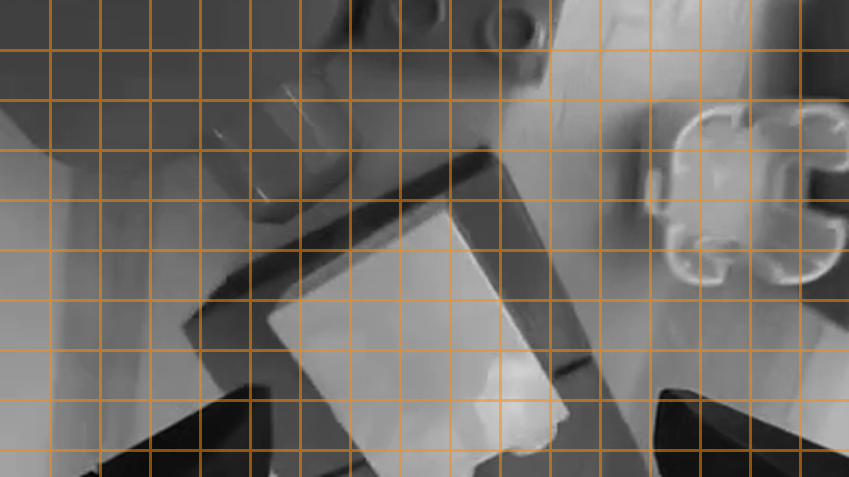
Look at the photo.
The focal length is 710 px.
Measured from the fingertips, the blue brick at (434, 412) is 1 cm away.
